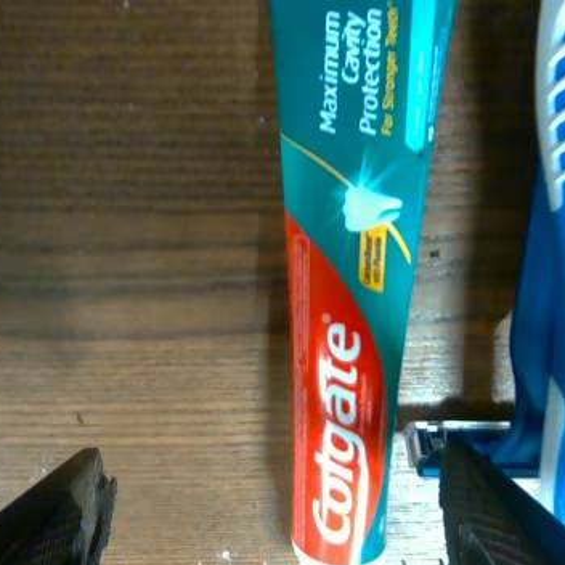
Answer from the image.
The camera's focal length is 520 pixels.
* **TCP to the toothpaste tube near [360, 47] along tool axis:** 2.1 cm
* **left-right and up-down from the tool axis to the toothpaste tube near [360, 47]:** 1.7 cm right, 7.2 cm up
